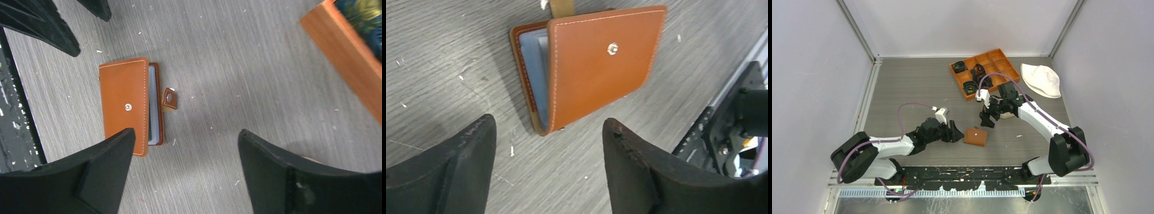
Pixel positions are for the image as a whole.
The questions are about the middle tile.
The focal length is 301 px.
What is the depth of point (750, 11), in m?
0.468
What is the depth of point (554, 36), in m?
0.167
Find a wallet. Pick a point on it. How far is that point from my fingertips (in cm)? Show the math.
Where the fingertips would meet: pixel (548, 123), depth ≈ 14.9 cm
Wallet: pixel (599, 65), depth ≈ 19.8 cm
Forward = object depth - fingertip depth = 19.8 - 14.9 = 4.9 cm
Right of the fingertips ≈ 3.3 cm
Down from the fingertips ≈ -3.3 cm
Distance = sqrt(forward^2 + right^2 + down^2) = sqrt(4.9^2 + 3.3^2 + (-3.3)^2) = 6.8 cm
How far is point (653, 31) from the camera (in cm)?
21.9
